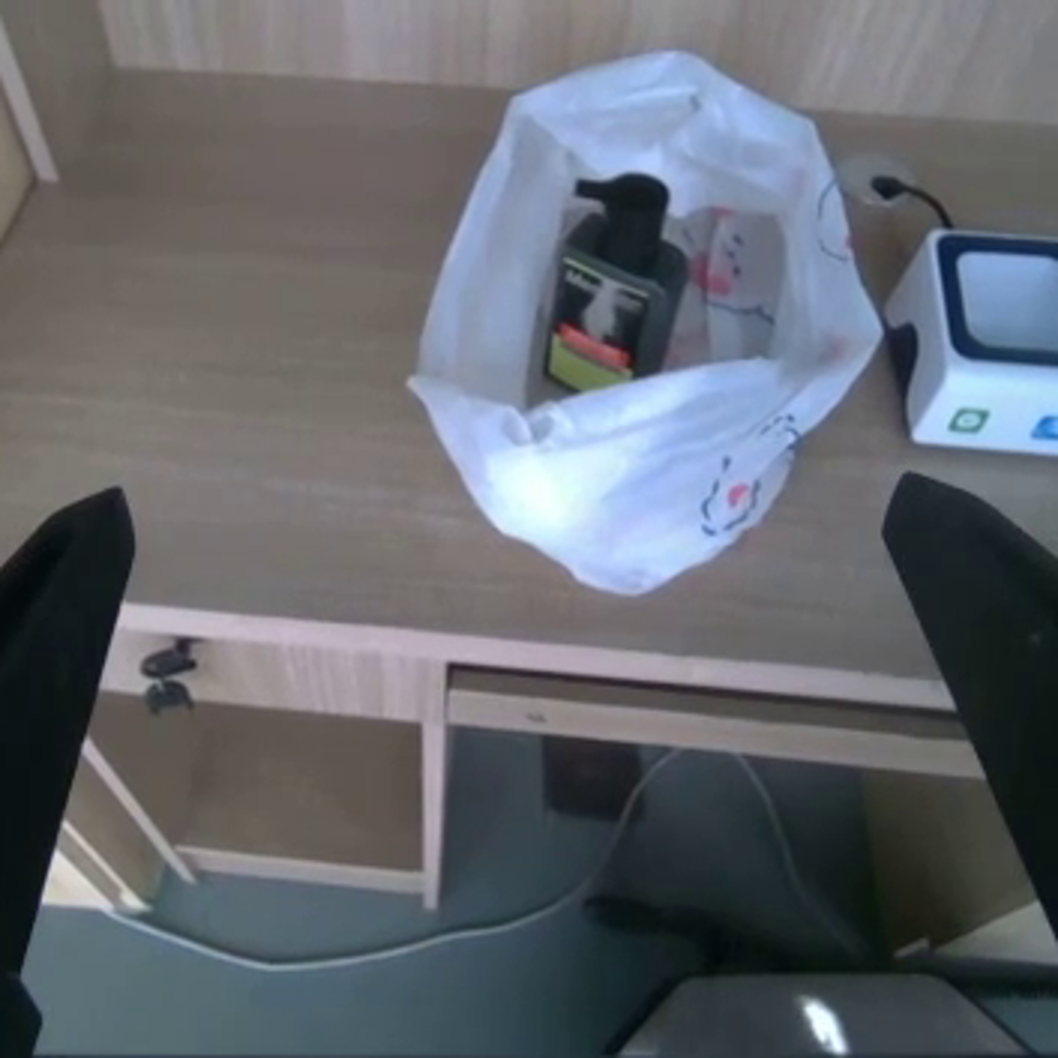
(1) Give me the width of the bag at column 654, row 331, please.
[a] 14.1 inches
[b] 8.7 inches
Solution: b
